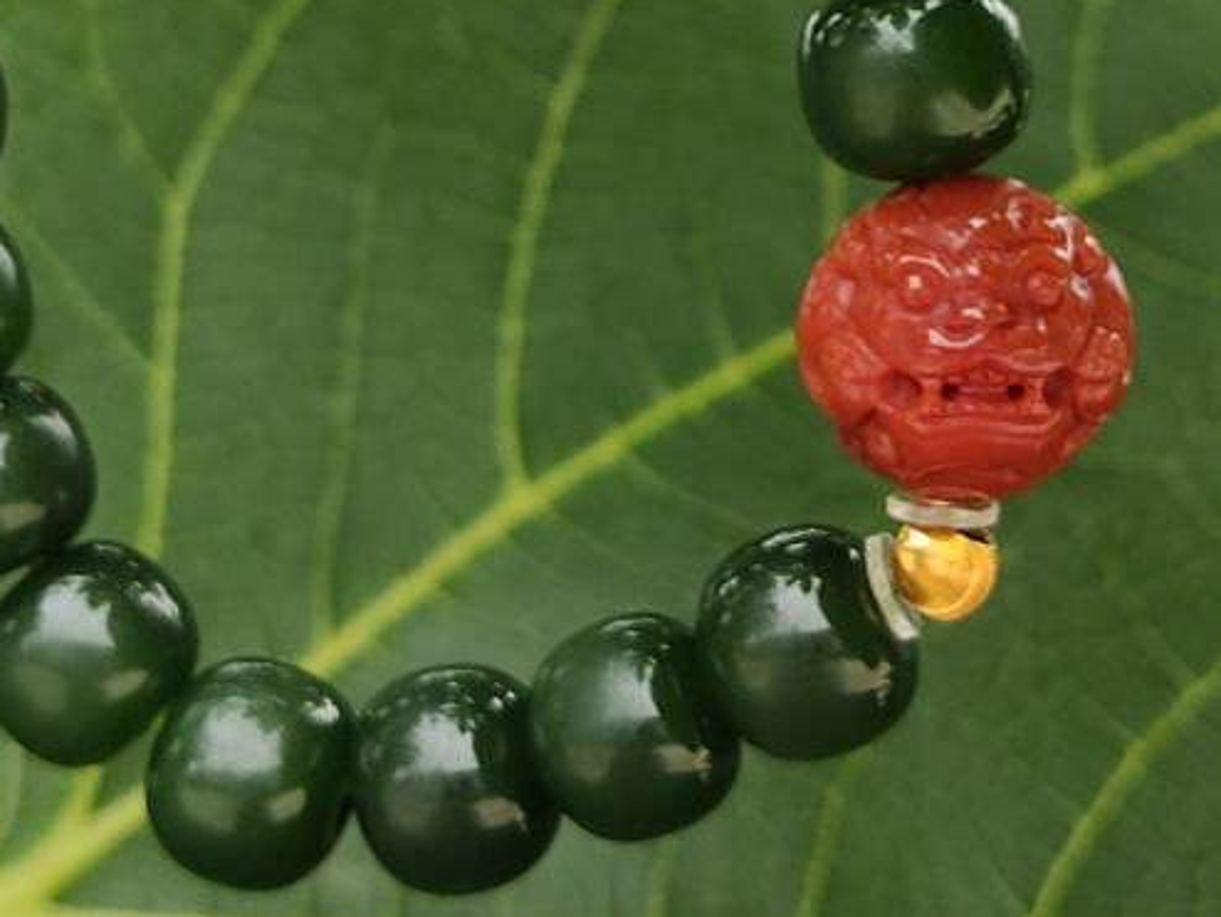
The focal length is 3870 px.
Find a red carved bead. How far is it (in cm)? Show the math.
Position in the image: (965, 337)
Edge pixels: (799, 349), (1130, 325)
Size in the image = √((1130 − 799)² + (349 − 325)²) = 332 px
True size ≈ 1.2 cm
Distance = focal length × true size ÷ size in the image = 3870 × 1.2 ÷ 332 = 14.0 cm
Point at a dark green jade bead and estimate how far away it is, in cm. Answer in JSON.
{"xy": [802, 646], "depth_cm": 14.1}
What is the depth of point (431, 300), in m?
0.170
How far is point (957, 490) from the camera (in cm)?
14.0
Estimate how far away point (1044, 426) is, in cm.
13.8
